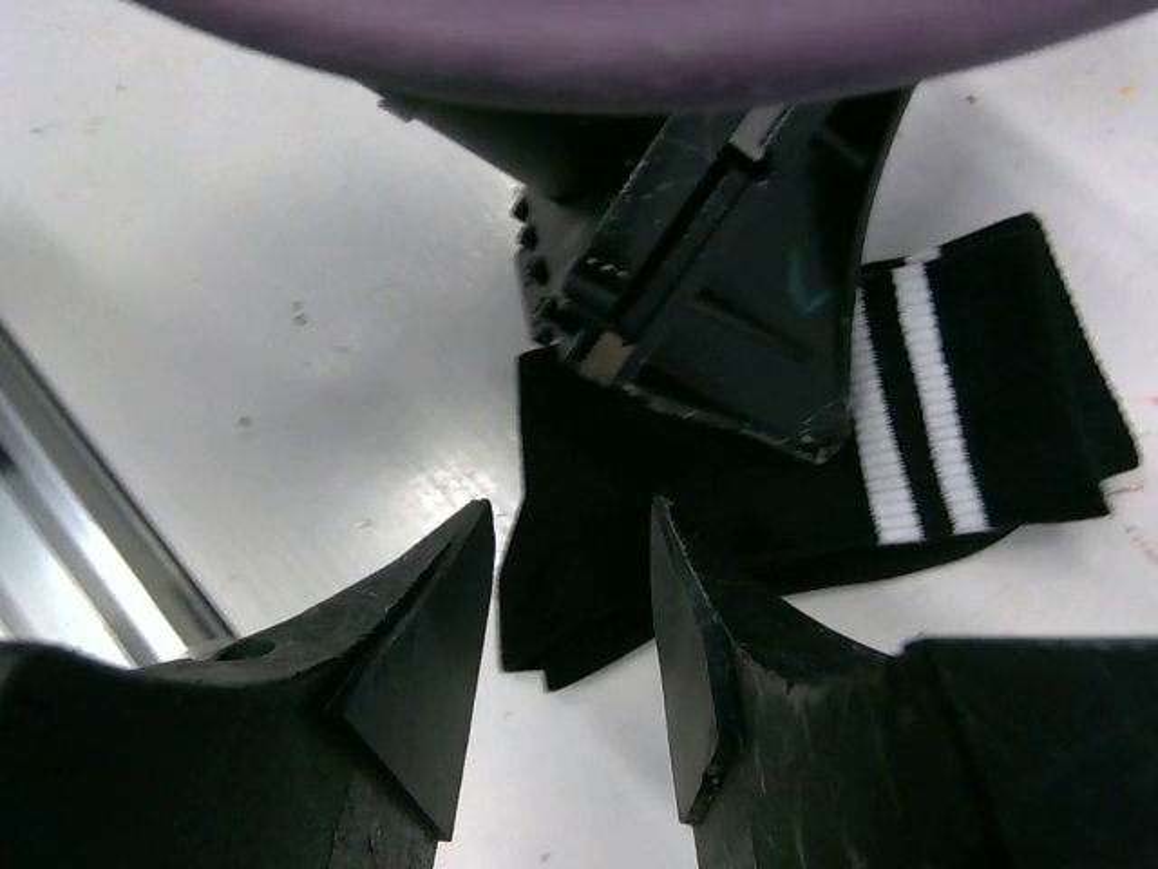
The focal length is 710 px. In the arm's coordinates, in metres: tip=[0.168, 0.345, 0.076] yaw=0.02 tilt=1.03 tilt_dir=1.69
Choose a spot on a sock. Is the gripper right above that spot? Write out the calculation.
Sock: pixel (990, 429)
Spot straight below the gripper: (615, 524)
Error right in the picture: about 0.101 m
Error up in the picture: about 0.024 m
Picture right, in the arm's axes = (cos(yaw), sin(yaw)) = (cos(0.02), sin(0.02)) = (1.000, 0.020)
Picture up, in the arm's axes = (-sin(yaw), cos(yaw)) = (-0.020, 1.000)
Move = error right * picture right + error up * picture up = 0.101 * (1.000, 0.020) + 0.024 * (-0.020, 1.000) = (0.101, 0.026) m
New position = tip + move = (0.168, 0.345) + (0.101, 0.026) = (0.269, 0.371) m
Length of the move = sqrt(0.101^2 + 0.026^2) = 0.104 m
Lined up (within 0.02 m)? 0.104 >= 0.02, so no
